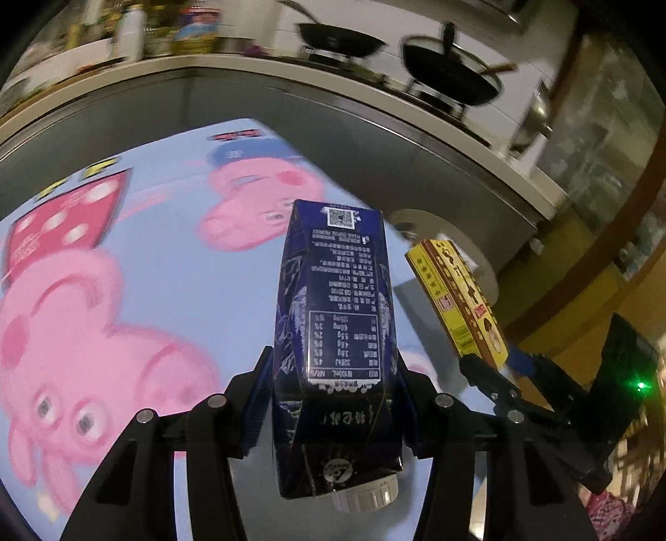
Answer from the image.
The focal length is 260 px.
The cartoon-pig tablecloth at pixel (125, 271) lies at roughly 6.4 inches from the camera.
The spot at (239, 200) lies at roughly 9.8 inches from the camera.
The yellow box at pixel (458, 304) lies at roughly 6.8 inches from the camera.
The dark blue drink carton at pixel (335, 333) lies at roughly 3.8 inches from the camera.
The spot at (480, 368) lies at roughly 5.9 inches from the camera.
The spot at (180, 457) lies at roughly 4.4 inches from the camera.
